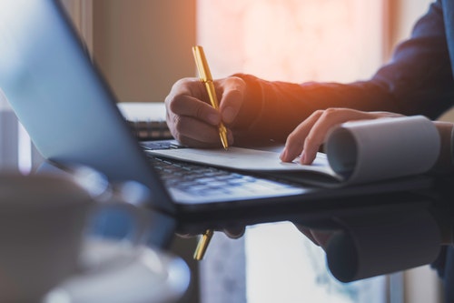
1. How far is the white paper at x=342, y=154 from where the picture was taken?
685 mm
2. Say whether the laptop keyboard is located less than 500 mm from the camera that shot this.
no
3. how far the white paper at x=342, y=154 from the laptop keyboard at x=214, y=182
107 mm
